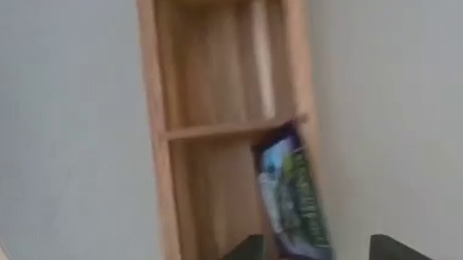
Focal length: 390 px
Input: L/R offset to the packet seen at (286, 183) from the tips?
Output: Left: 1.0 cm
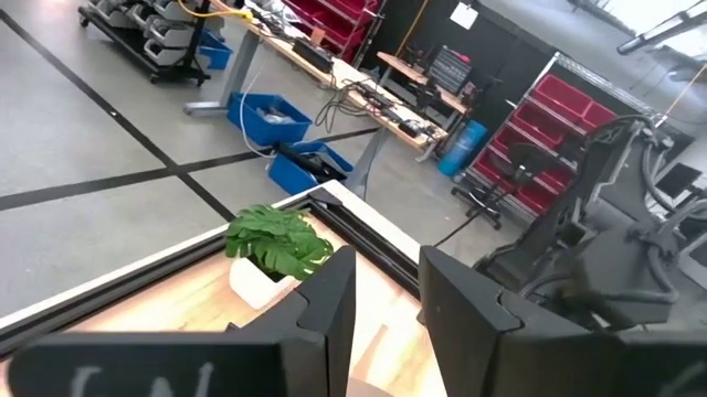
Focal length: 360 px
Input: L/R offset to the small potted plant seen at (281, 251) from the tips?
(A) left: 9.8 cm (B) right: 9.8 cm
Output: (A) left: 9.8 cm
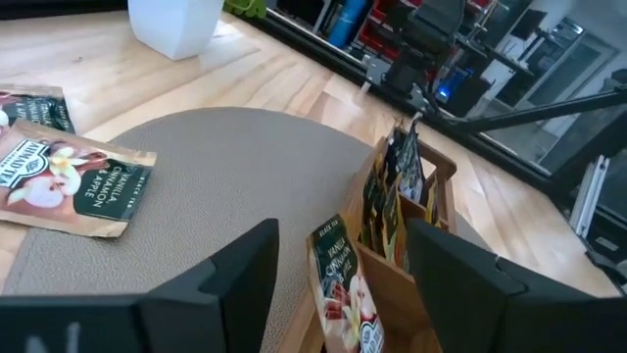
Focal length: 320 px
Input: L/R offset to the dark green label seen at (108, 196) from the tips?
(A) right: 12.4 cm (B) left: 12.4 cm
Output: (B) left: 12.4 cm
